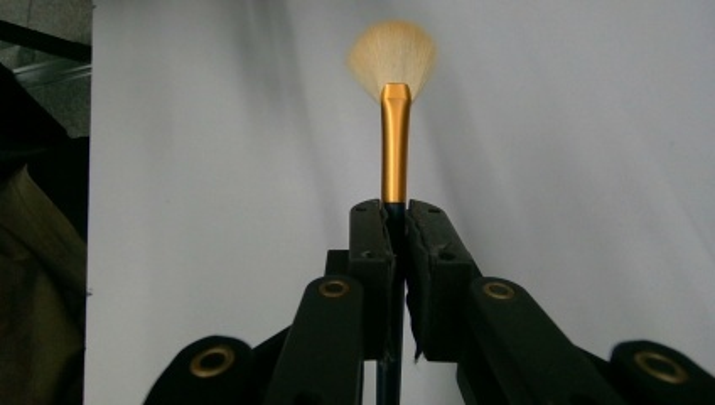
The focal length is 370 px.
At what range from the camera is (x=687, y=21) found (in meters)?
0.201

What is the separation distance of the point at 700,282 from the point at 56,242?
41.5 centimetres

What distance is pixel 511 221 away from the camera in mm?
171

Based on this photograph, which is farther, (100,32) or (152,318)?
(100,32)

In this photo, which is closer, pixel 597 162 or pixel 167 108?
pixel 597 162

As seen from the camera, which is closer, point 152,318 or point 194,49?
point 152,318

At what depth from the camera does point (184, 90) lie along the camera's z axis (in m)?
0.222

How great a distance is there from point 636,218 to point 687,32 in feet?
0.383

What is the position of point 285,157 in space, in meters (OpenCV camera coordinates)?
(-0.038, -0.024, 0.197)

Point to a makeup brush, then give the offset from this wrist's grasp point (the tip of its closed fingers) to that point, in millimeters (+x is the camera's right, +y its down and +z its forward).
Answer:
(393, 134), offset (0, -23, -25)

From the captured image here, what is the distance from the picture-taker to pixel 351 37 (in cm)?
22.2

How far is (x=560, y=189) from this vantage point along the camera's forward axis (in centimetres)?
17.4

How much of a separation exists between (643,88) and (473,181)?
0.104 meters

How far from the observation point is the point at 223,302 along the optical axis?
17.3cm

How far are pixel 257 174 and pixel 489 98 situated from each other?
131 millimetres

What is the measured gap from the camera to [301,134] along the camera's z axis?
0.662 ft

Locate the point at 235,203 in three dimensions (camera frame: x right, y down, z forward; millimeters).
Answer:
(-63, 0, 191)

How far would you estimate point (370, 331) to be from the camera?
74 millimetres
